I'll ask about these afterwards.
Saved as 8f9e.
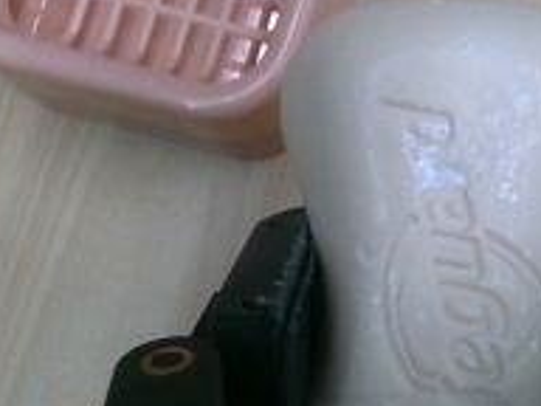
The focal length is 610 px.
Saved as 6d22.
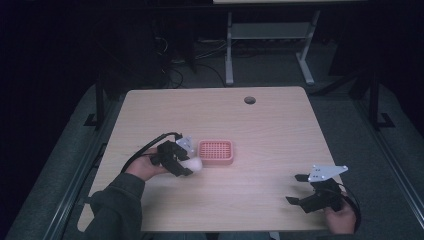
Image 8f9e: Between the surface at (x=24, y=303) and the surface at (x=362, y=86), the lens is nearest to the surface at (x=362, y=86).
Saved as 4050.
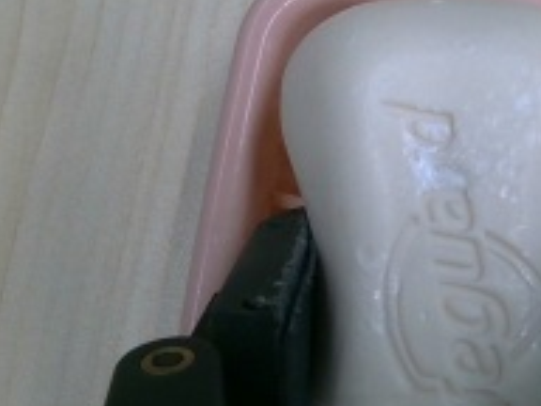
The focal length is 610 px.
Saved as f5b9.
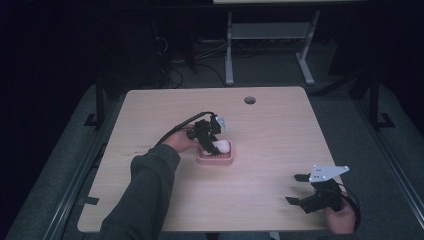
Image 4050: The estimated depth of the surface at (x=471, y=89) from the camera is 7.1 centimeters.
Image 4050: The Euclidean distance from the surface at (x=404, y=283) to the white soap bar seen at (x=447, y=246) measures 0.7 centimeters.
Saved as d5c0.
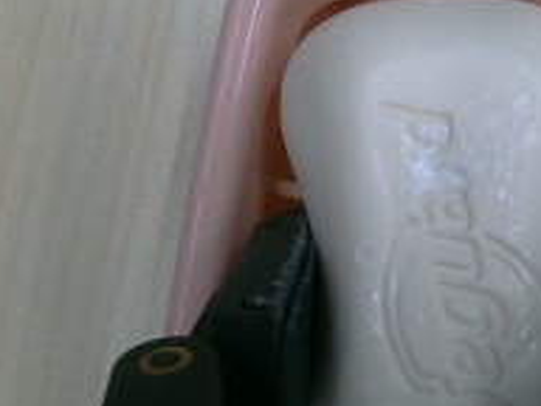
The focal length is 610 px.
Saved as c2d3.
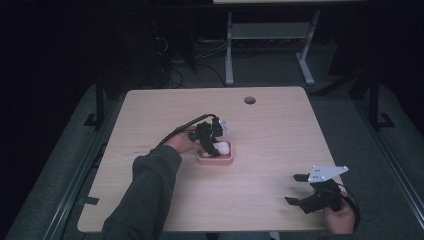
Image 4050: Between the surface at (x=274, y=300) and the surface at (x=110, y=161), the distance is 9.1 centimeters.
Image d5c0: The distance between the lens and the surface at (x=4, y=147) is 14.4 centimeters.
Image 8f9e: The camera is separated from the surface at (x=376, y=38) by 7.5 centimeters.
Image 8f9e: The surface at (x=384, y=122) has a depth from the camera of 7.2 centimeters.
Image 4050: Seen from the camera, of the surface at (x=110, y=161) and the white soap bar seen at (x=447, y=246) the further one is the surface at (x=110, y=161).
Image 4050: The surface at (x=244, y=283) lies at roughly 7.5 centimeters from the camera.
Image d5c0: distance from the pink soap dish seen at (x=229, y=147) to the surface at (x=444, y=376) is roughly 5.3 centimeters
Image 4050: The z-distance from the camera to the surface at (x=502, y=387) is 6.7 centimeters.
